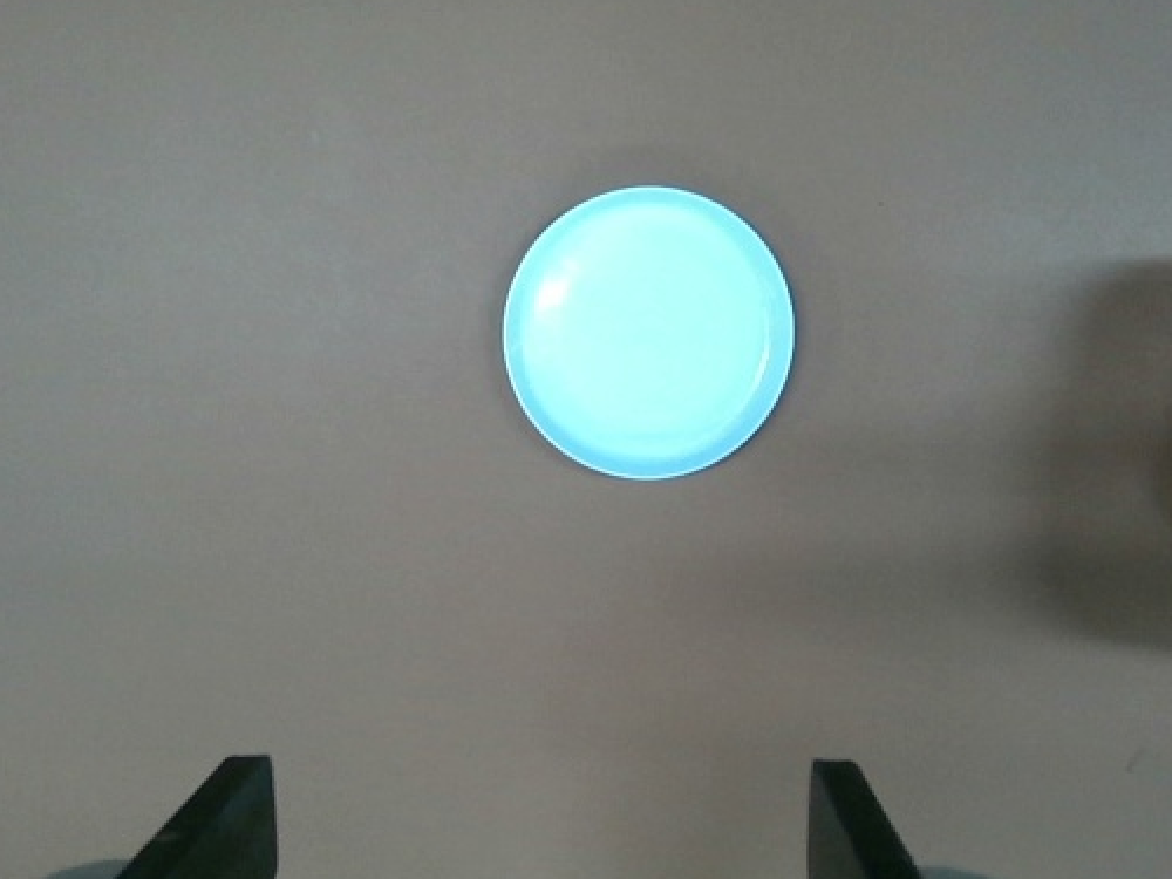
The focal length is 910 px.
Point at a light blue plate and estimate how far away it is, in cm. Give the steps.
Location: (650, 310)
Opposite edges: (649, 188), (649, 479)
Size in pixels = 479 - 188 = 291 px
Real size ≈ 18.5 cm
Distance from the camera = focal length * real size / size in pixels = 910 * 18.5 / 291 = 57.9 cm
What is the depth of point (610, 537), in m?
0.618
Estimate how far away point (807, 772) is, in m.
0.637
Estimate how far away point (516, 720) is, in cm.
64.0
